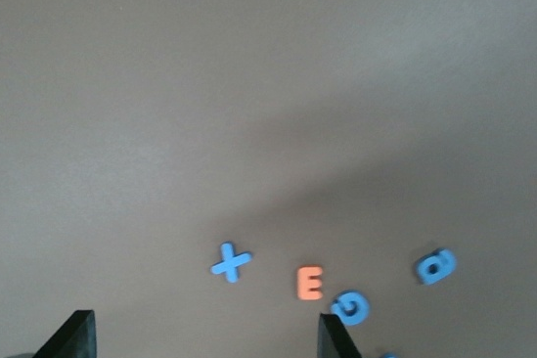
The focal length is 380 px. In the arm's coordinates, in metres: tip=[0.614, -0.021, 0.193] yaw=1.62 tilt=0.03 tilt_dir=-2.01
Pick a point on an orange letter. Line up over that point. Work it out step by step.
Orange letter: pixel (309, 285)
Going straight down, the gripper lands at: (226, 239)
Error right in the image ≈ 0.078 m
Error up in the image ≈ -0.044 m
Image right, in the arm's axes = (cos(yaw), sin(yaw)) = (cos(1.62), sin(1.62)) = (-0.049, 0.999)
Image up, in the arm's axes = (-sin(yaw), cos(yaw)) = (-0.999, -0.049)
Move = error right × image right + error up × image up = 0.078 × (-0.049, 0.999) + (-0.044) × (-0.999, -0.049) = (0.040, 0.080) m
Goal = tip + move = (0.614, -0.021) + (0.040, 0.080) = (0.654, 0.059) m
Distance to move = √(0.040² + 0.080²) = 0.089 m
Lined up before moving (within 0.02 m)? 0.089 ≥ 0.02, so no
